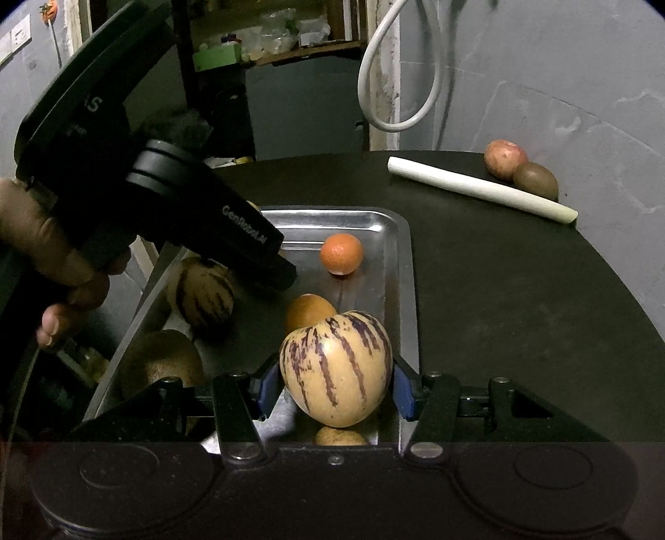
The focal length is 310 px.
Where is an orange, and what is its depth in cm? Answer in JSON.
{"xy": [342, 254], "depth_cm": 23.6}
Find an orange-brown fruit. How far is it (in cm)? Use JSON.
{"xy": [310, 312], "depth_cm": 18.6}
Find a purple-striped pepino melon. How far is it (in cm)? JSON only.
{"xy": [336, 368], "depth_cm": 11.4}
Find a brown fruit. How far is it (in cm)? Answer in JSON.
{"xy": [162, 366], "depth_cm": 14.5}
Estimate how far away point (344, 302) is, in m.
0.233
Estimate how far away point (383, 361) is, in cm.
12.3
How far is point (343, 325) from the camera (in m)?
0.124
